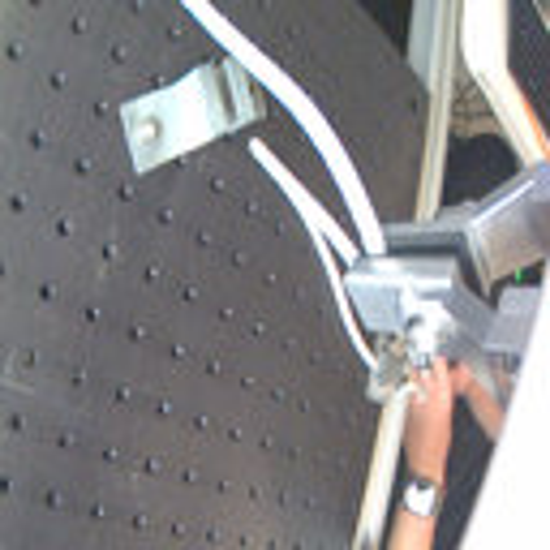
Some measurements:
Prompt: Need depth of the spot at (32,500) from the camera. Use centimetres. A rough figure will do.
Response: 19 centimetres

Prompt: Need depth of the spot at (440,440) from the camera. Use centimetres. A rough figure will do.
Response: 53 centimetres

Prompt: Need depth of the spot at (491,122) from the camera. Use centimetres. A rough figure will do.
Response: 138 centimetres

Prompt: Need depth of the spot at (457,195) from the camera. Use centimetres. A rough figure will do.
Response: 76 centimetres

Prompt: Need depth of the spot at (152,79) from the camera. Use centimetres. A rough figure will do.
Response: 24 centimetres

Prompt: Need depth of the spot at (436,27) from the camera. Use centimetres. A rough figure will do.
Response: 43 centimetres

